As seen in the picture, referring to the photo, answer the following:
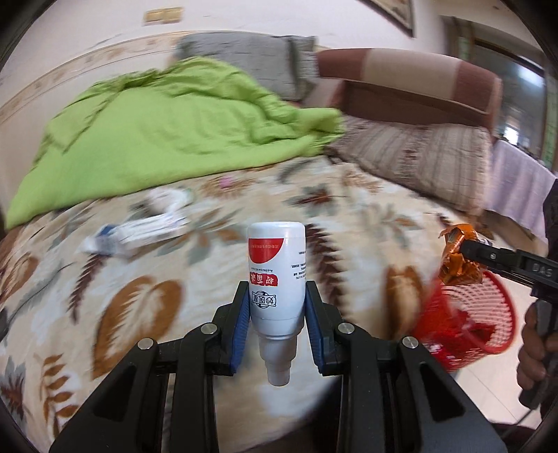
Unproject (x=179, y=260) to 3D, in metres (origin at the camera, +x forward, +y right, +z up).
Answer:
(0.295, -0.147, -0.042)

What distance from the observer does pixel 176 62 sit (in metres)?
0.602

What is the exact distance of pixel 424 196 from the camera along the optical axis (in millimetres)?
506

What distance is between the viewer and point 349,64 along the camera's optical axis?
0.739m

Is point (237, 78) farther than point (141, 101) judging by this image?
Yes

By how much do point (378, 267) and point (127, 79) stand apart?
3.045ft

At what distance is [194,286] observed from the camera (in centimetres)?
25.6

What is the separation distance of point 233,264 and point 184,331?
0.119 m

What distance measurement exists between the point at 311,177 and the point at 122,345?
56.3 cm

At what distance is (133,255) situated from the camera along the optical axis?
0.966 feet

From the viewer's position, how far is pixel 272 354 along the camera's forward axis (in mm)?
101

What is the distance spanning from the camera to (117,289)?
0.233 meters

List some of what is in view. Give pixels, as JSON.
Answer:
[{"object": "dark sleeve", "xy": [550, 216]}]

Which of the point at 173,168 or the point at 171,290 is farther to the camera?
the point at 173,168

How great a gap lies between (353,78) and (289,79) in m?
0.307

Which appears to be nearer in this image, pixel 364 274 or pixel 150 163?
pixel 364 274

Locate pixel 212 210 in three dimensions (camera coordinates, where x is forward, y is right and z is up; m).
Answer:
(0.417, -0.132, 0.044)

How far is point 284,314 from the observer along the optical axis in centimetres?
9.8
